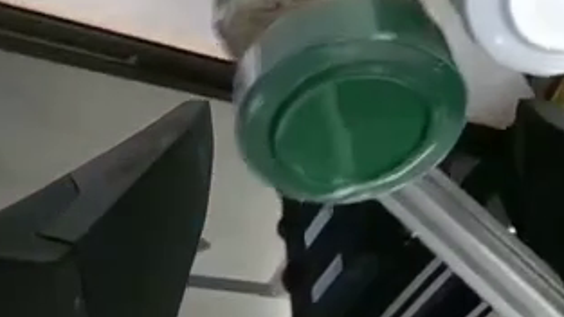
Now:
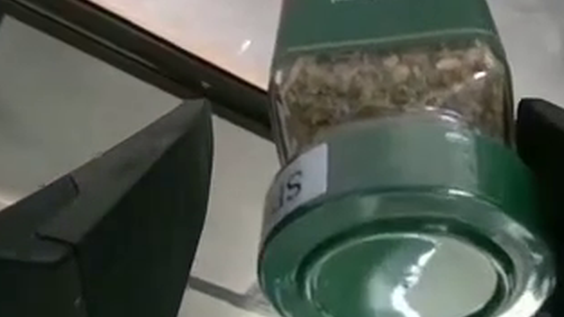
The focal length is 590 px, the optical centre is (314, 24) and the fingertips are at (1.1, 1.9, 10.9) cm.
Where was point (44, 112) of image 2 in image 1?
[27, 146]
